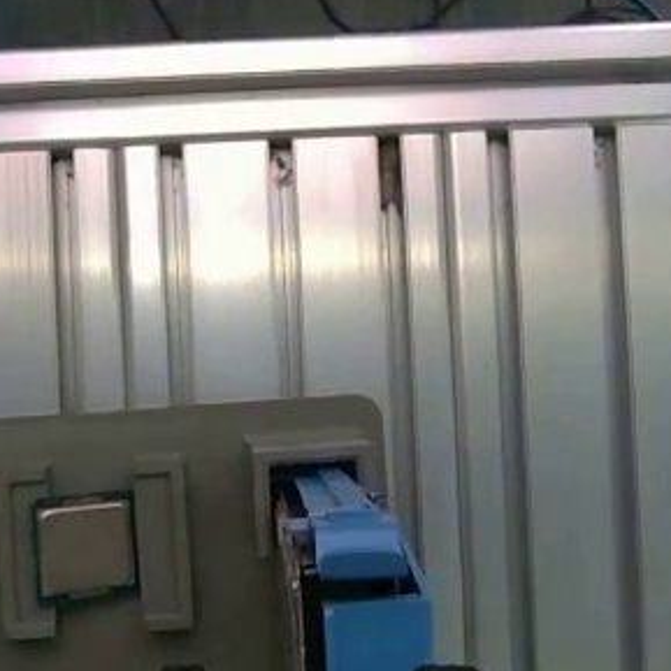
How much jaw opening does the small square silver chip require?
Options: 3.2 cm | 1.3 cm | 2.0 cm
3.2 cm
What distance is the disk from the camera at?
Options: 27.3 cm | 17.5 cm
17.5 cm
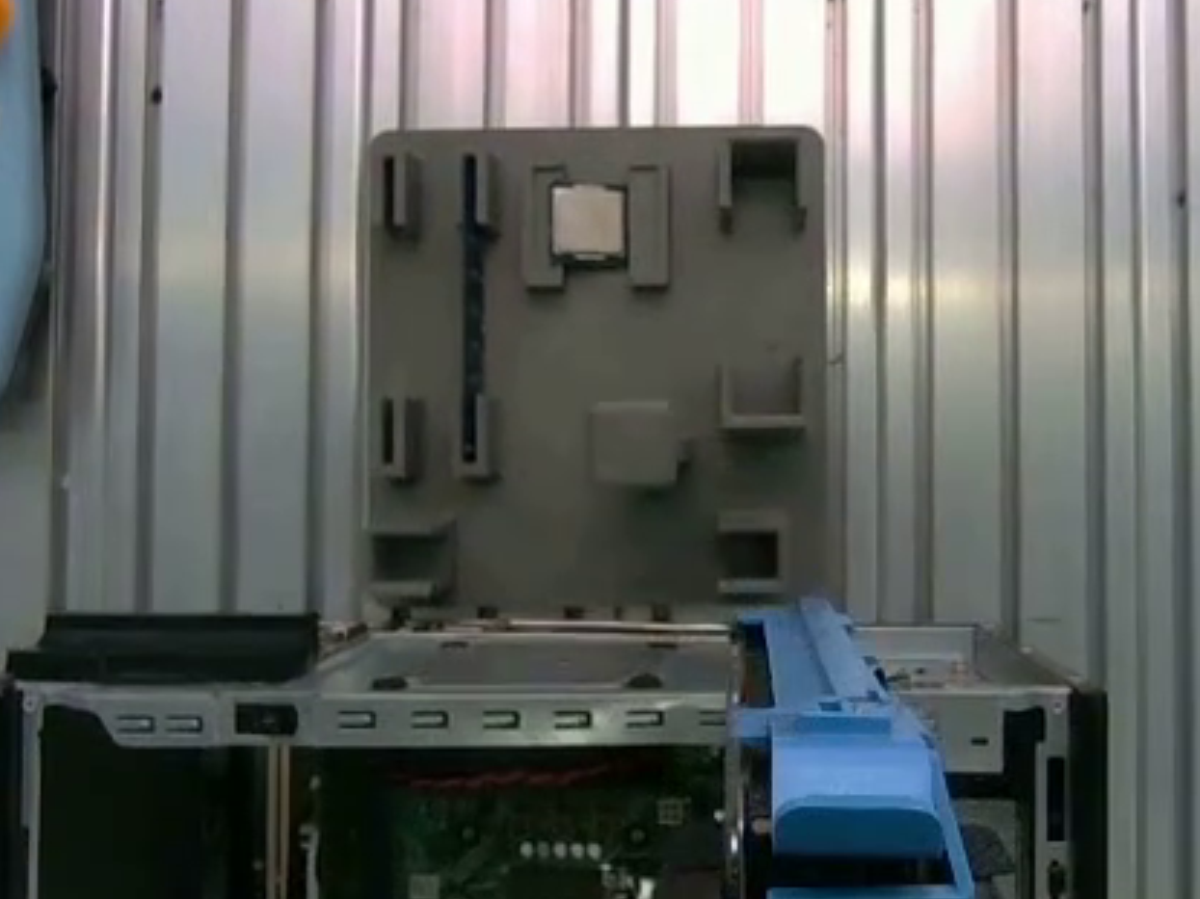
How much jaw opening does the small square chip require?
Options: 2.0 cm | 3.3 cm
3.3 cm
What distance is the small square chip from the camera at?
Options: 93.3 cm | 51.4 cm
51.4 cm
